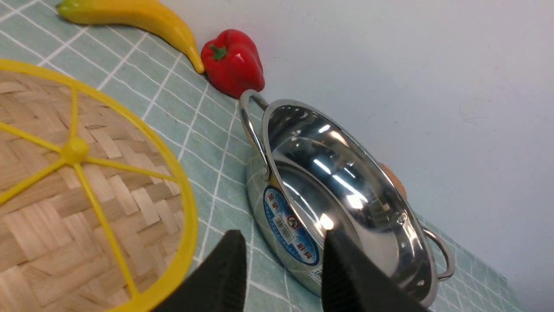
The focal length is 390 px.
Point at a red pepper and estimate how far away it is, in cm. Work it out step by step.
Pixel: (230, 56)
Edge pixels: (206, 72), (258, 55)
Apparent size = √((258 - 206)² + (72 - 55)²) = 55 px
Actual size ≈ 7.3 cm
Distance = focal length × actual size / apparent size = 390 × 7.3 / 55 = 51.8 cm
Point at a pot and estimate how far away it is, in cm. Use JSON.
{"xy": [322, 189], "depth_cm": 53.0}
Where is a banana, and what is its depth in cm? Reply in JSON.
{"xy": [145, 14], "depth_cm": 46.6}
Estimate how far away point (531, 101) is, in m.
0.601
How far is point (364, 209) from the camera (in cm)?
54.5
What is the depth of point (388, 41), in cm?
54.5
